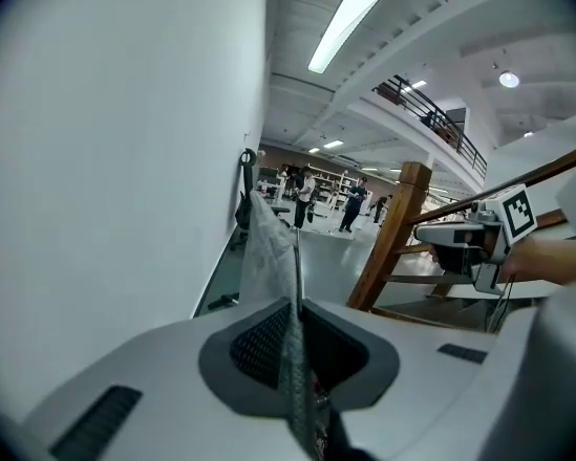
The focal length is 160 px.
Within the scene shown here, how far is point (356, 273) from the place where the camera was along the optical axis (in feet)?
6.645

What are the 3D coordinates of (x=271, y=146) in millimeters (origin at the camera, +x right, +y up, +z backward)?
(-524, 2568, -4447)

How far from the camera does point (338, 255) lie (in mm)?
2494

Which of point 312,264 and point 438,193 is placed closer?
point 312,264

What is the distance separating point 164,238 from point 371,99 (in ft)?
11.023

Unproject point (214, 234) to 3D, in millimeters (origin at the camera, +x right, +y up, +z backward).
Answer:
(-585, -32, -1204)

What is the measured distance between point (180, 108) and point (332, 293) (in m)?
1.759

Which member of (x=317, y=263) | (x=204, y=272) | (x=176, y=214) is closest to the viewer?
(x=176, y=214)

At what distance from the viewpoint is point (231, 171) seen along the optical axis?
132.9 centimetres

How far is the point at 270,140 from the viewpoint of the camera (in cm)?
436.5

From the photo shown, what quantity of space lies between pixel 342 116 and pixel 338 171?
1.962m

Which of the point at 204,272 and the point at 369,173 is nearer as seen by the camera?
the point at 204,272

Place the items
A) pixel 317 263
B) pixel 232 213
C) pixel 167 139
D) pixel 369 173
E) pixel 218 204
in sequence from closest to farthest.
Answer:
pixel 167 139 < pixel 218 204 < pixel 232 213 < pixel 317 263 < pixel 369 173

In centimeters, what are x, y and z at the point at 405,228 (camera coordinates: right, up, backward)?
(79.0, 0.5, -91.7)

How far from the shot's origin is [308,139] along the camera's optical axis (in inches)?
157.32

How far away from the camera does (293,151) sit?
14.866 feet

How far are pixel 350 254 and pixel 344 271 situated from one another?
726 millimetres

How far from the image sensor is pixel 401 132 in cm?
238.6

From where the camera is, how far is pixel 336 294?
5.047 feet

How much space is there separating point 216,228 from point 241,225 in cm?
43.5

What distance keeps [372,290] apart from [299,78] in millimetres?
3089

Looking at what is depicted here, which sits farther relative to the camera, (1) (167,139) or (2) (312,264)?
(2) (312,264)

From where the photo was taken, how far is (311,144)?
13.558 feet
